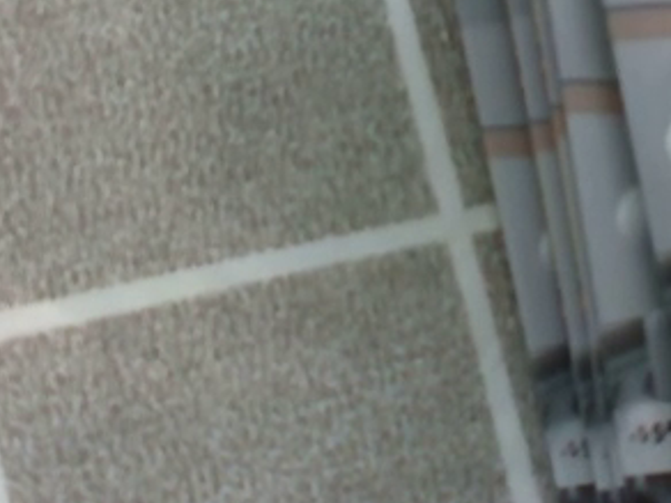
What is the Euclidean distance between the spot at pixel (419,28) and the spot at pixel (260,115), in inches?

around 0.8 inches

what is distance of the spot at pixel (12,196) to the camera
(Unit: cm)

around 13.6 centimeters

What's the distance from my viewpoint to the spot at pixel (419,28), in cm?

around 14.7 centimeters

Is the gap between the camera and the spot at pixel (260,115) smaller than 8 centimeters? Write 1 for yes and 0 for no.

0

